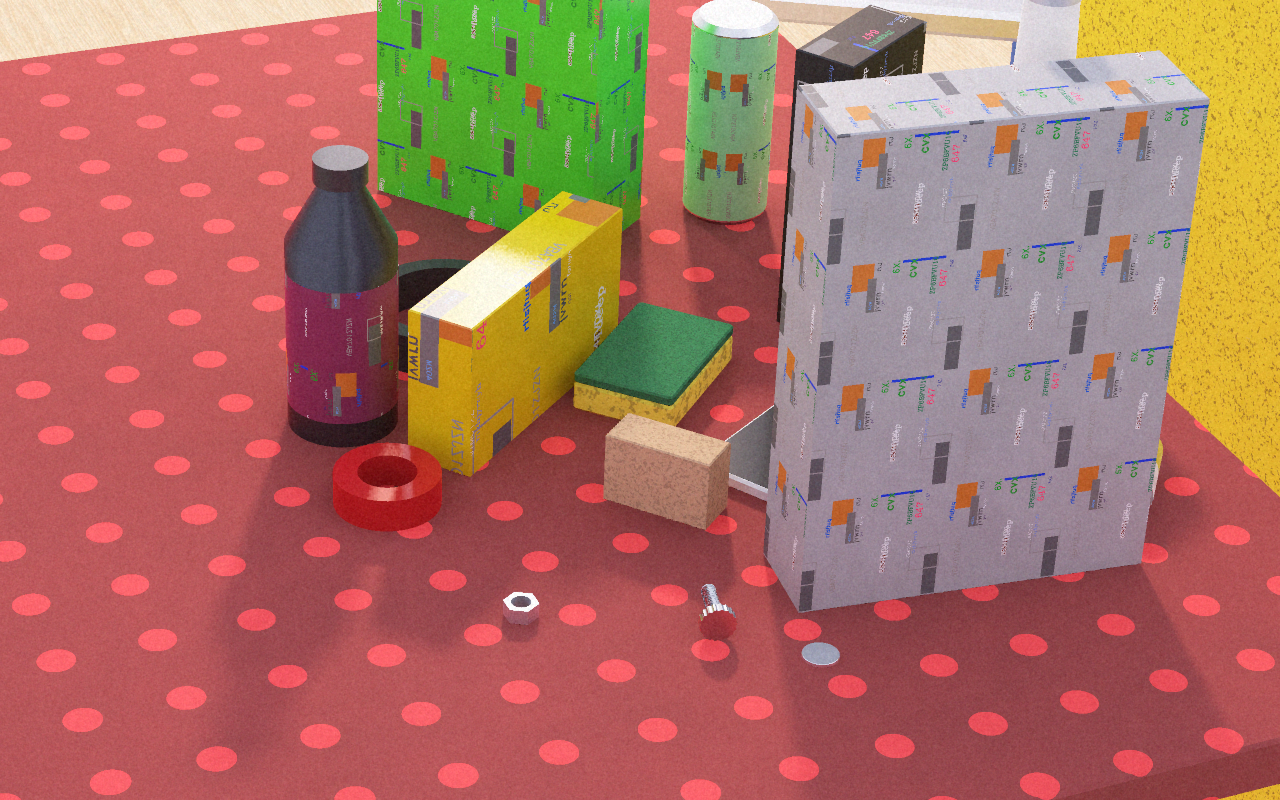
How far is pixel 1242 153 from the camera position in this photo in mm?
2199

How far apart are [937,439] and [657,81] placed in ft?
2.064

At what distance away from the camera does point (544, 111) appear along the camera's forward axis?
187.9cm

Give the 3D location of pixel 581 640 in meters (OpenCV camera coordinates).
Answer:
(-0.029, 0.121, 1.566)

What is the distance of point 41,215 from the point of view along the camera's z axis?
6.326 feet

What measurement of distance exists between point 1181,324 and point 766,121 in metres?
0.520

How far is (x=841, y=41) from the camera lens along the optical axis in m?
1.769

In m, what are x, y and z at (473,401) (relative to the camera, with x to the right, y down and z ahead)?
(-0.089, 0.001, 1.668)

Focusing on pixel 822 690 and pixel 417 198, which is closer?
pixel 822 690

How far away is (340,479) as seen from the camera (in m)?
1.649

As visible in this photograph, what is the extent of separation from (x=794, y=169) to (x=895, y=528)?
0.197 meters

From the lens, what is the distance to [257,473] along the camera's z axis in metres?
1.686

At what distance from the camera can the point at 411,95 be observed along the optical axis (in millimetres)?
1926

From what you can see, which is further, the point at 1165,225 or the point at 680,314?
the point at 680,314

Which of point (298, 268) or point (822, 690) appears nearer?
point (822, 690)

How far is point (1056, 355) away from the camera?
1.557 m
